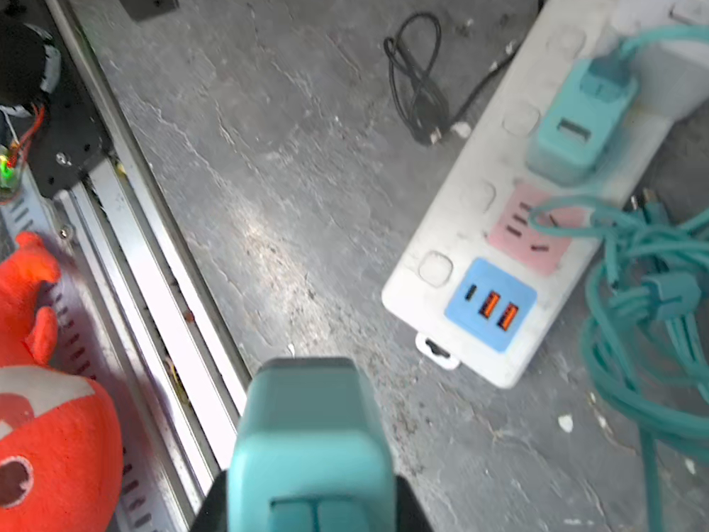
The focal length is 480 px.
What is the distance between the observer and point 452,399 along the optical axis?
0.283 m

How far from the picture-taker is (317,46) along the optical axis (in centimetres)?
30.7

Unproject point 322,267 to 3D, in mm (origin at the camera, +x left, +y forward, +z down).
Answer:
(22, 303, 0)

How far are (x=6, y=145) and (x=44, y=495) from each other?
0.273 meters

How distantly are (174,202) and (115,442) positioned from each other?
151 millimetres

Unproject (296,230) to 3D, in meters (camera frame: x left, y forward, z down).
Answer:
(0.040, 0.308, -0.022)

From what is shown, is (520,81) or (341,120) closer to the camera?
(520,81)

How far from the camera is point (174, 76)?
336 millimetres

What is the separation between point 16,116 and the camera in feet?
1.182

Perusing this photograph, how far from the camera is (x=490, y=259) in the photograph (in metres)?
0.249

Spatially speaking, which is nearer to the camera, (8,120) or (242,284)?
(242,284)

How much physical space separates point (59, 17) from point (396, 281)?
349 mm

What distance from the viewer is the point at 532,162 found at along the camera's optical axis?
229mm

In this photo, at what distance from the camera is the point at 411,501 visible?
0.089 m

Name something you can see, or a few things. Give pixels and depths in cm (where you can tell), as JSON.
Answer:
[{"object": "black cable", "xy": [417, 79]}, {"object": "strip", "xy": [446, 240], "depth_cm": 25.5}, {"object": "teal plug", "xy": [308, 431], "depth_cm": 7.7}, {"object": "teal charger", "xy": [575, 130], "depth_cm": 20.1}, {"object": "teal cable", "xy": [698, 373]}, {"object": "tabletop", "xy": [329, 130], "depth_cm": 30.4}]

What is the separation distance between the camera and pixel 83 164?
34.3 centimetres

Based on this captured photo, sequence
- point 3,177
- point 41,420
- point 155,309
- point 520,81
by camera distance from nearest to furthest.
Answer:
point 520,81 < point 41,420 < point 155,309 < point 3,177
